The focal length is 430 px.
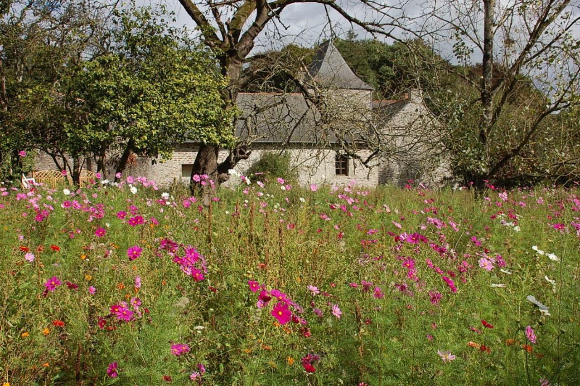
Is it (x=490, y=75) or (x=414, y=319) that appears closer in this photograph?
(x=414, y=319)

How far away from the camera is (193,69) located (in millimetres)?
9367

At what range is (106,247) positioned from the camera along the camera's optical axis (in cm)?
285

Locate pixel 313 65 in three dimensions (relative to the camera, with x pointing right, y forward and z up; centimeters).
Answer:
(48, 869, 258)

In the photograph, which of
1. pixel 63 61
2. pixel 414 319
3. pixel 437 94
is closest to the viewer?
pixel 414 319

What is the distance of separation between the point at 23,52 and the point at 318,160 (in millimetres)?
10094

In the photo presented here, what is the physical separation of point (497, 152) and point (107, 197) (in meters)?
10.3

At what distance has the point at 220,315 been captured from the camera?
2473mm

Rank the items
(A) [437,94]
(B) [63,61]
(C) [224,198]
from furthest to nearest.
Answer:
(B) [63,61] → (A) [437,94] → (C) [224,198]

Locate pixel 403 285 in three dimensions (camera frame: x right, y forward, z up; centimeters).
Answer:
(55, 209, -45)

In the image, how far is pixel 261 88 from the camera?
809 cm

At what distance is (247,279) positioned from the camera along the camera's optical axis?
2494 millimetres

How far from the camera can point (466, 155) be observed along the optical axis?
9781mm

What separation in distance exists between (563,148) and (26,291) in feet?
34.7

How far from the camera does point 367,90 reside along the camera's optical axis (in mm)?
9648

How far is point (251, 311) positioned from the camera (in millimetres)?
2207

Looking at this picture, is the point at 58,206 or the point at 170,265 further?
the point at 58,206

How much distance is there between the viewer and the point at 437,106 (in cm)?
911

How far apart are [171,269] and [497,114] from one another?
32.3 feet

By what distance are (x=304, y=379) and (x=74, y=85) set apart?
9.10 metres

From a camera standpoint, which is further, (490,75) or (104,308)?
(490,75)

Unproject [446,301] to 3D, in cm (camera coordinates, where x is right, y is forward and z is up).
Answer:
(85, 233, -59)

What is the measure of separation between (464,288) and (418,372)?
909mm
